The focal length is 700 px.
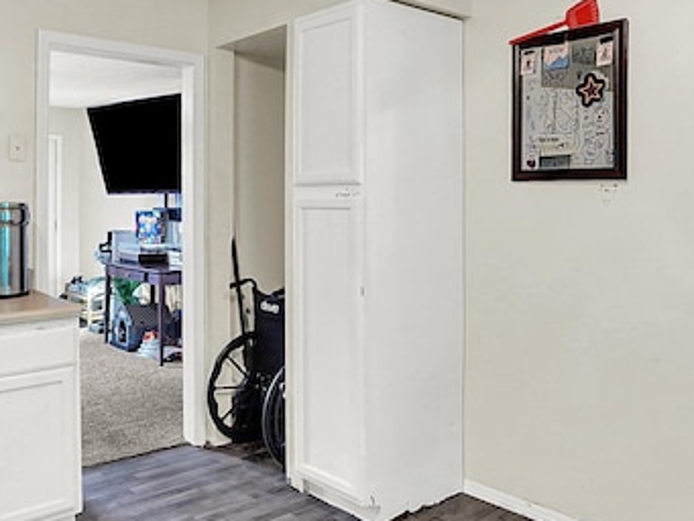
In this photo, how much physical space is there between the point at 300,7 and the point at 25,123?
1371 mm

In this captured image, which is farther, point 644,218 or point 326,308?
point 326,308

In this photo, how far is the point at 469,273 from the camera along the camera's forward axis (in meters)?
3.15

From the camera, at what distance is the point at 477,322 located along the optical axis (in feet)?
10.3

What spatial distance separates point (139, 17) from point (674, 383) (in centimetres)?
291

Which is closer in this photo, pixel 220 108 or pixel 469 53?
pixel 469 53

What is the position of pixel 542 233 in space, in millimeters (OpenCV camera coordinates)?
(792, -116, 2850)

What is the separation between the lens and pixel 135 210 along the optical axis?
771 centimetres

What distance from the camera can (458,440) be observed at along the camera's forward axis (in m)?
3.20

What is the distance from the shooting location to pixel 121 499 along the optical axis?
10.3 feet

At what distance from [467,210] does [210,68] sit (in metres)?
1.62

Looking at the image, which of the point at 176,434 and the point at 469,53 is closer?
the point at 469,53

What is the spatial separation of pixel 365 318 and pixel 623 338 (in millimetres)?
976

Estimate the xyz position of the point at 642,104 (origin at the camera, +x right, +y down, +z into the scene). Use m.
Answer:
(1.06, -0.57, 2.51)

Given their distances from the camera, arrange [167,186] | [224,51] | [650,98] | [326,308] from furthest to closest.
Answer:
1. [167,186]
2. [224,51]
3. [326,308]
4. [650,98]

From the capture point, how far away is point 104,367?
18.0 ft

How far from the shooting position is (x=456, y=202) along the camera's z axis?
312 cm

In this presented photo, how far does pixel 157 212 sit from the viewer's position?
682 cm

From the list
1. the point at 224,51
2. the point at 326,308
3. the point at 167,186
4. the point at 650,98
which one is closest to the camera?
the point at 650,98

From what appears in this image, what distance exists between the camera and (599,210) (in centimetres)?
266

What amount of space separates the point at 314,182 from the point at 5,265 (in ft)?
4.46

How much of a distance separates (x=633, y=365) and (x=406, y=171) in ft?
3.74

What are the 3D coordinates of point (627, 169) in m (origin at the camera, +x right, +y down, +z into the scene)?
(1.03, -0.34, 2.57)
